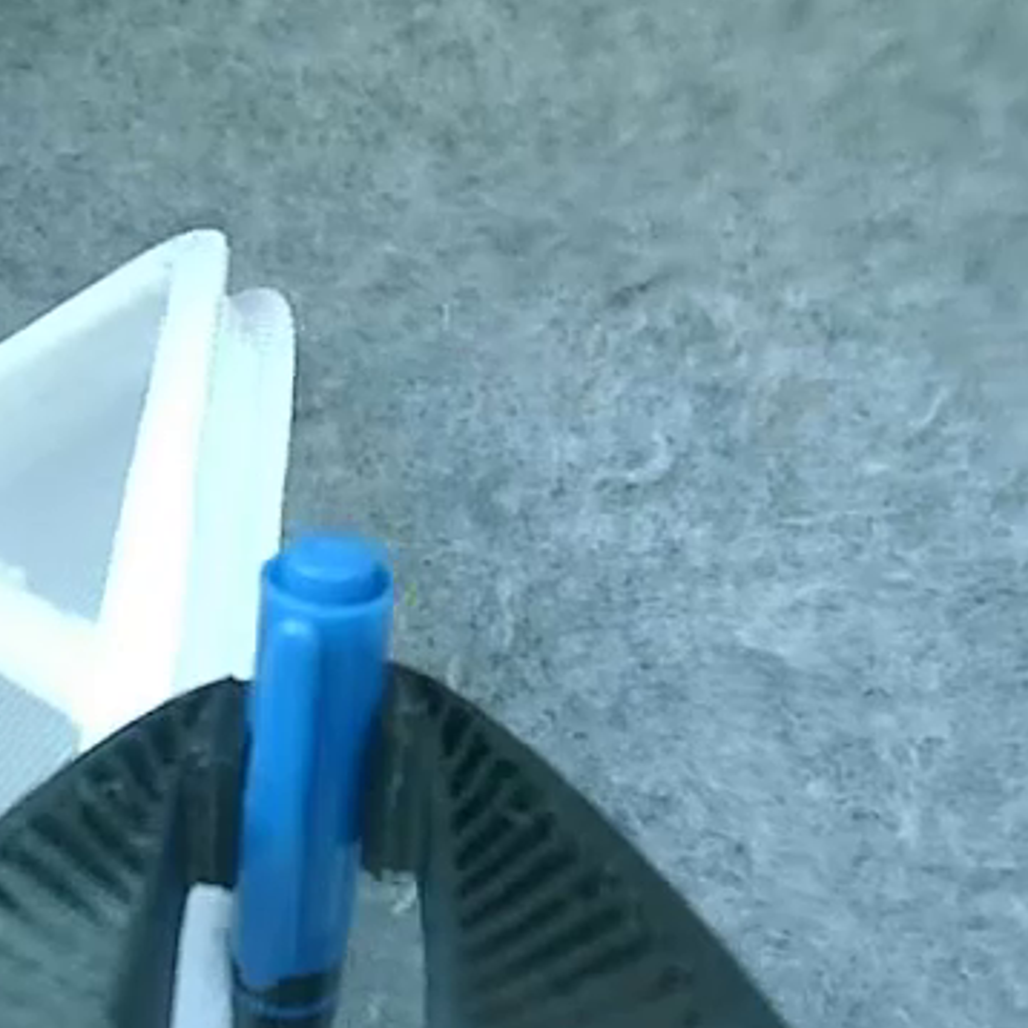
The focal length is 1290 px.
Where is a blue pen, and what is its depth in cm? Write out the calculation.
Position in the image: (325, 604)
Edges: (241, 841), (358, 854)
Span in the image = √((358 - 241)² + (854 - 841)²) = 118 px
Physical span ≈ 1.1 cm
Distance from the camera = focal length · physical span / span in the image = 1290 · 1.1 / 118 = 12.0 cm
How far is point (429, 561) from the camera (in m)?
0.26
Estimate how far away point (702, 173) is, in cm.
23.6
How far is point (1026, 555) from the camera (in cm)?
22.6
